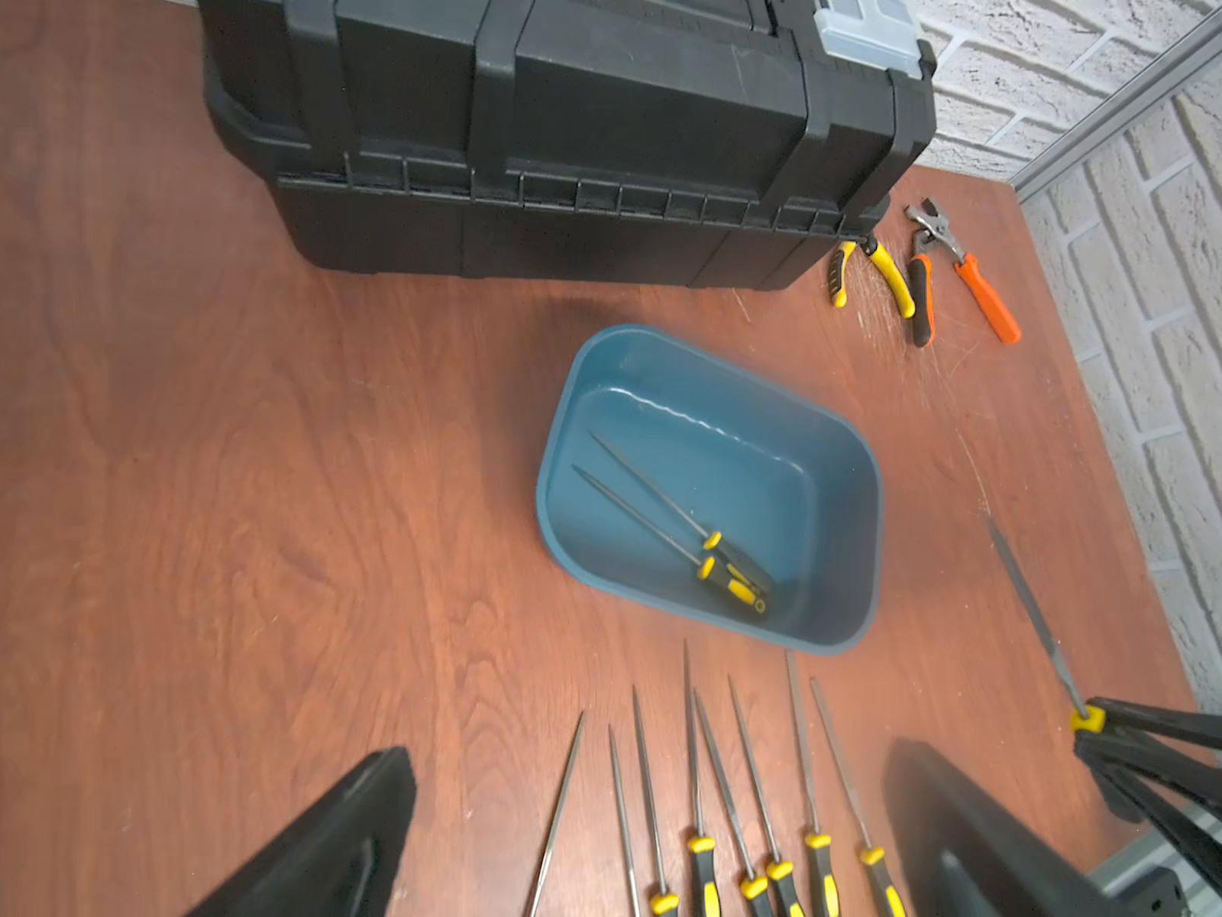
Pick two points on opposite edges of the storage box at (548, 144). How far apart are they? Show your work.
Actual span ≈ 38.8 cm
Edge pixels: (225, 144), (926, 144)
Apparent span = 926 − 225 = 701 px
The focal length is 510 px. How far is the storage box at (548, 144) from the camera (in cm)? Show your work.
Distance = focal length × actual span / apparent span = 510 × 38.8 / 701 = 28.2 cm
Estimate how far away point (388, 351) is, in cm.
34.2
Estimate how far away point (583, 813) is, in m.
0.317
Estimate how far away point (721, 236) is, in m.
0.375
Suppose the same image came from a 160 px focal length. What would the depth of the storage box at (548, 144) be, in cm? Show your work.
Distance = focal length × actual span / apparent span = 160 × 38.8 / 701 = 8.9 cm
